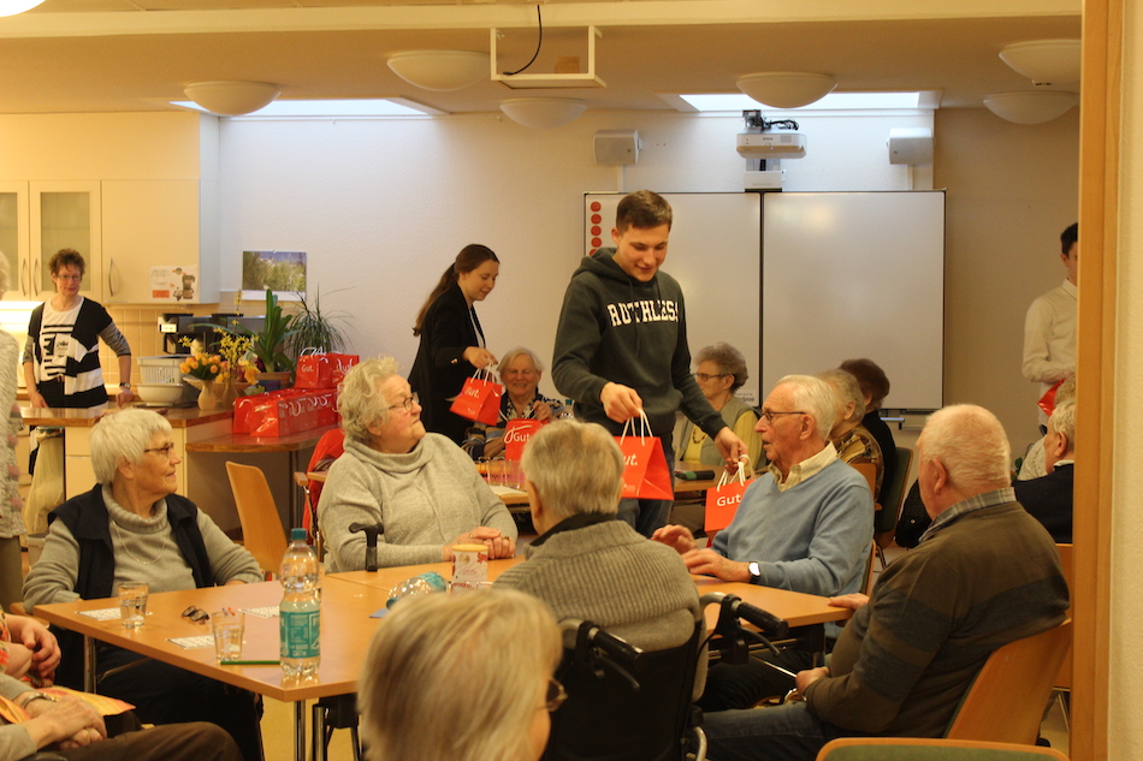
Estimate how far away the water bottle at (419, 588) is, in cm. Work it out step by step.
Endpoints: (386, 601), (446, 581)
True size: about 15.8 cm
Size in pixels = sqrt((446 - 386)^2 + (601 - 581)^2) = 63 px
Focal length: about 1130 px
Distance from the camera = focal length * true size / size in pixels = 1130 * 15.8 / 63 = 283.4 cm
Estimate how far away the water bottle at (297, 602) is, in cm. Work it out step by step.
Endpoints: (299, 527), (299, 676)
True size: about 29.4 cm
Size in pixels = 676 - 527 = 149 px
Distance from the camera = focal length * true size / size in pixels = 1130 * 29.4 / 149 = 223.0 cm
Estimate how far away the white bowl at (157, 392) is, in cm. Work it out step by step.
Endpoints: (136, 392), (182, 392)
True size: about 28.0 cm
Size in pixels = 182 - 136 = 46 px
Distance from the camera = focal length * true size / size in pixels = 1130 * 28.0 / 46 = 687.8 cm
